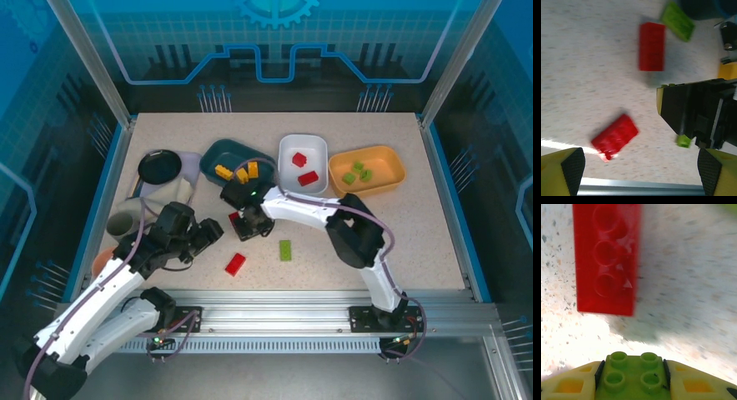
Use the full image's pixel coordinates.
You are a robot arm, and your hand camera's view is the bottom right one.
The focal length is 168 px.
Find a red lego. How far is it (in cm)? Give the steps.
Position in the image: (606, 259)
Edge pixels: (575, 260), (638, 260)
Apparent size = 638 - 575 = 63 px
True size ≈ 3.2 cm
Depth = focal length · true size / apparent size = 168 · 3.2 / 63 = 8.5 cm
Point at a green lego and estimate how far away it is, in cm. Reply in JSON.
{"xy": [632, 377], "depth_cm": 8.0}
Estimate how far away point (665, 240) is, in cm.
9.7
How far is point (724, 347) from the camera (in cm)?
11.2
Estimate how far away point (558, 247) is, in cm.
10.7
